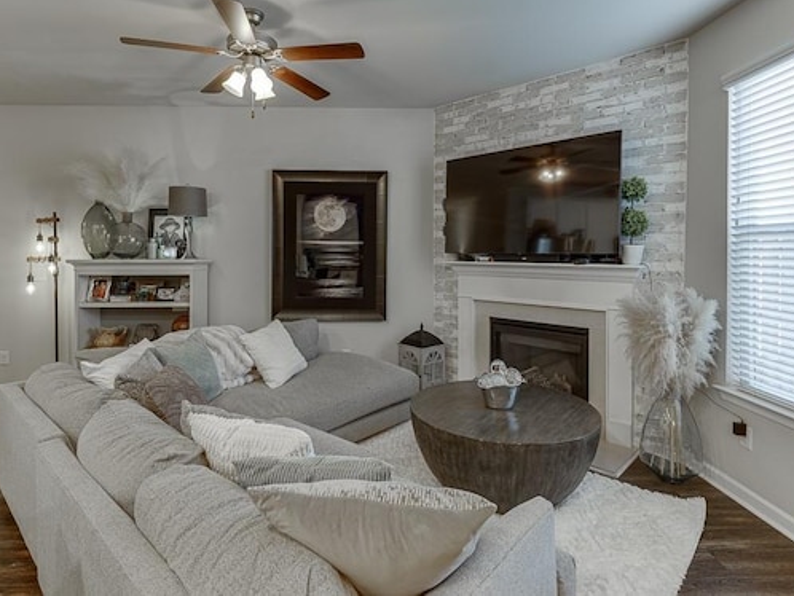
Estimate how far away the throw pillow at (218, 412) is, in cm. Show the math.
Endpoints: (180, 406), (254, 419)
Real size ≈ 26.8 cm
Size in pixels = √((254 - 180)² + (419 - 406)²) = 75 px
Focal length ≈ 500 px
Distance from the camera = focal length × real size / size in pixels = 500 × 26.8 / 75 = 178.7 cm
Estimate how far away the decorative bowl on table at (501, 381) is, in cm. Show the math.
Endpoints: (513, 367), (488, 408)
Real size ≈ 25.6 cm
Size in pixels = √((513 - 488)² + (408 - 367)²) = 48 px
Distance from the camera = focal length × real size / size in pixels = 500 × 25.6 / 48 = 266.7 cm
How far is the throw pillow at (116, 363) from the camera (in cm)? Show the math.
Endpoints: (80, 370), (152, 345)
Real size ≈ 38.2 cm
Size in pixels = √((152 - 80)² + (370 - 345)²) = 76 px
Distance from the camera = focal length × real size / size in pixels = 500 × 38.2 / 76 = 251.3 cm
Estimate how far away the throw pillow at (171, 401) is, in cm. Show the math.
Endpoints: (162, 367), (205, 403)
Real size ≈ 23.0 cm
Size in pixels = √((205 - 162)² + (403 - 367)²) = 56 px
Distance from the camera = focal length × real size / size in pixels = 500 × 23.0 / 56 = 205.4 cm
